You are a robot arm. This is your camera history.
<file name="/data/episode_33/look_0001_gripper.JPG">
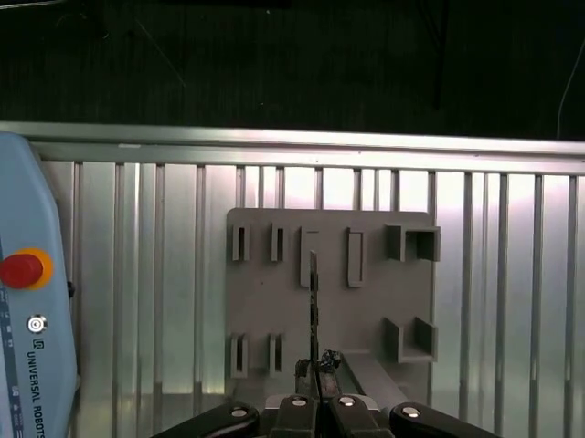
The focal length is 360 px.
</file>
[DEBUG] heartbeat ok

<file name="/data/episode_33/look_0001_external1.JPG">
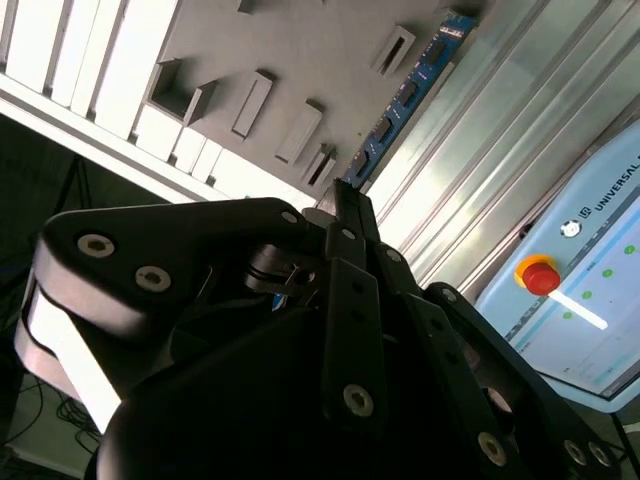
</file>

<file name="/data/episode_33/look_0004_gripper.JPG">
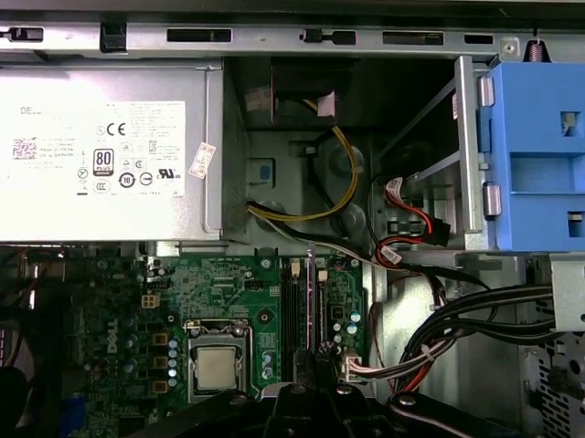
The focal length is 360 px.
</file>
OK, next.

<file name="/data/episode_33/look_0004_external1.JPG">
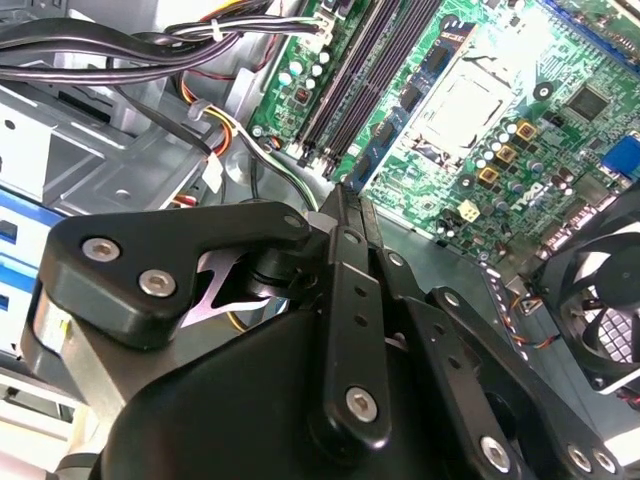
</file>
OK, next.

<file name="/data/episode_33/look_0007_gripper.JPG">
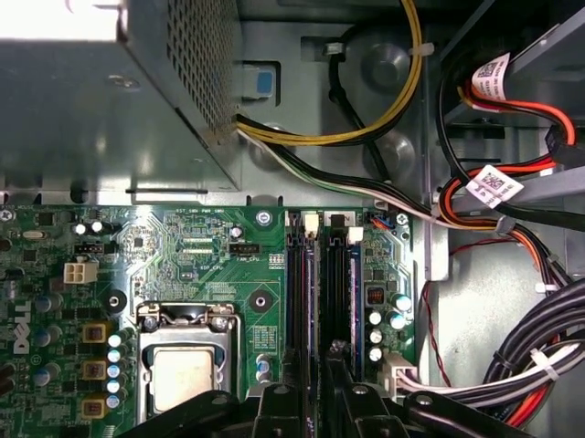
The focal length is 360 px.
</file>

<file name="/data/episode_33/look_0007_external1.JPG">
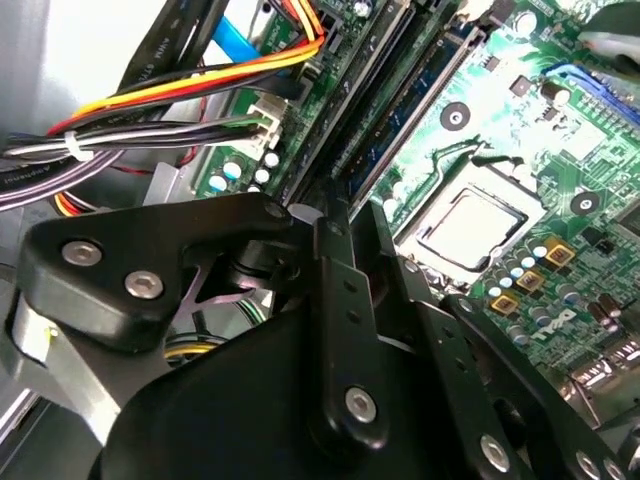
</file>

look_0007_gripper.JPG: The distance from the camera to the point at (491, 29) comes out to 15.9 cm.
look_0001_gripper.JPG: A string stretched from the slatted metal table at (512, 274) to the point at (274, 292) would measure 25.2 cm.
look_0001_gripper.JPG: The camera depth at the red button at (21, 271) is 29.7 cm.
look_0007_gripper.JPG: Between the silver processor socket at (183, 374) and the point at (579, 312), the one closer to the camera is the point at (579, 312).
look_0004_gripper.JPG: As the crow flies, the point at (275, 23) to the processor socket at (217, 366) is 24.2 cm.
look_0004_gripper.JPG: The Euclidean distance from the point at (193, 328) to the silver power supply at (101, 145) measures 17.6 cm.
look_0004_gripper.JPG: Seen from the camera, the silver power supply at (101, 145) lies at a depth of 15.6 cm.
